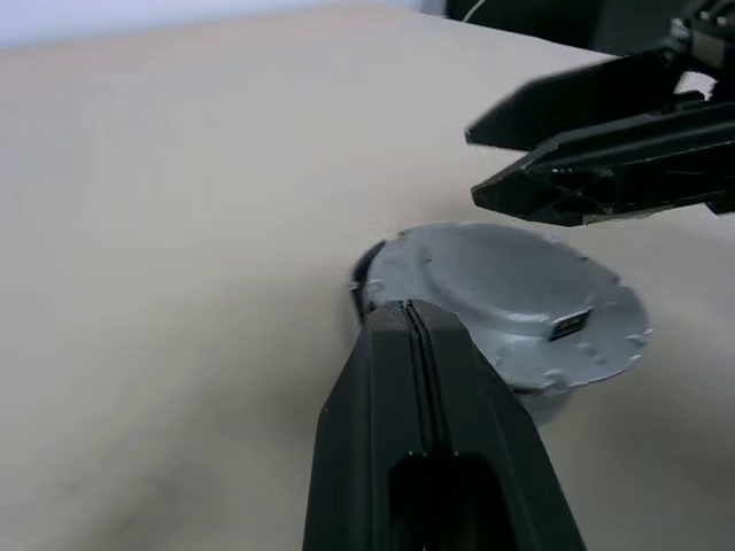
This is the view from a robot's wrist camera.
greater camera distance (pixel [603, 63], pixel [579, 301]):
pixel [603, 63]
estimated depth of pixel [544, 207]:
136 millimetres
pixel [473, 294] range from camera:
136 millimetres
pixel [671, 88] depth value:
166 millimetres
